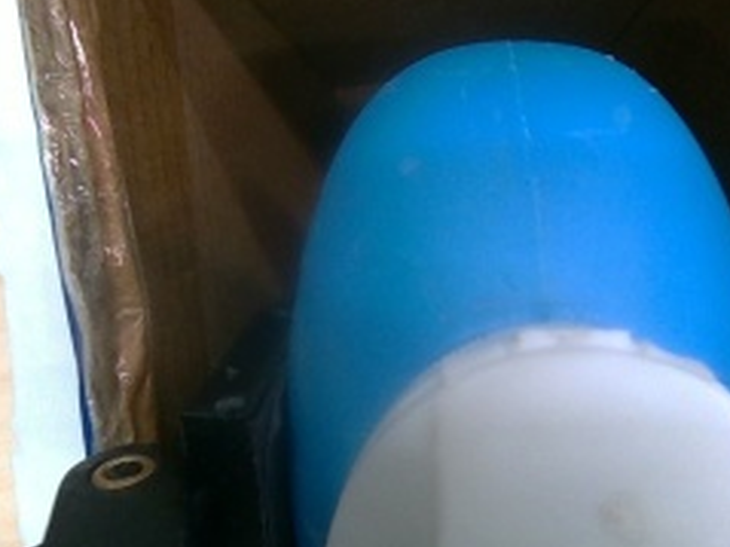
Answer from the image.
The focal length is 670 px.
Question: what depth is the white cap at <581, 508> at
Measure in cm.
Answer: 5.0 centimetres.

Question: Is the blue bottle at <523, 255> in excess of 4 centimetres from the lens?
Answer: Yes.

Question: Is the surface at <248, 496> or is the surface at <273, 38> the farther one from the camera?
Answer: The surface at <273, 38>.

Question: Find the distance between the surface at <221, 4> and the camera. Measure in cm.
Answer: 10.2 centimetres.

Question: Tell me the distance between the blue bottle at <523, 255> and the white cap at <581, 508>. Measure in cm.
Answer: 2.5 centimetres.

Question: Which is further into the scene, the surface at <157, 475> or the surface at <154, 117>?
Answer: The surface at <154, 117>.

Question: Is the separation between the surface at <572, 166> and the camera under 9 centimetres?
Answer: Yes.

Question: Need depth of the surface at <407, 258> from the camera. Measure in cm.
Answer: 6.8 centimetres.

